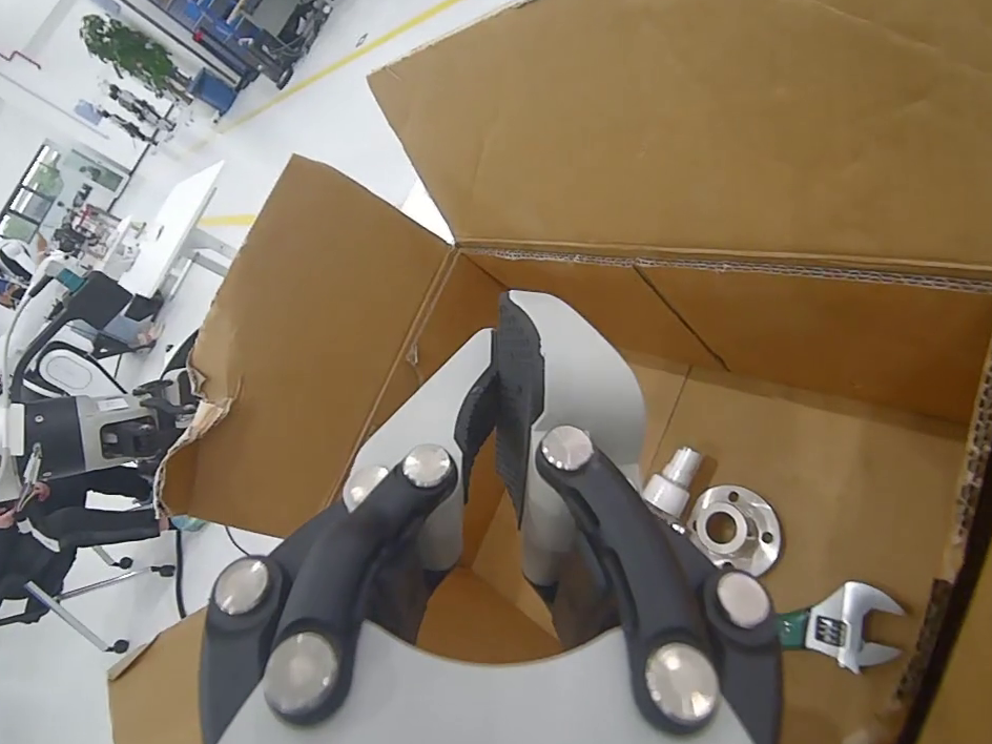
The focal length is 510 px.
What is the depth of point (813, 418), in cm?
31.1
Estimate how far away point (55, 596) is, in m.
1.832
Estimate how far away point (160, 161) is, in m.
5.519
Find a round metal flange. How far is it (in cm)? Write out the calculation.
Position in the image: (735, 527)
Endpoints: (691, 512), (782, 542)
Size in pixels = √((782 - 691)² + (542 - 512)²) = 96 px
Real size ≈ 5.5 cm
Distance = focal length × real size / size in pixels = 510 × 5.5 / 96 = 29.2 cm
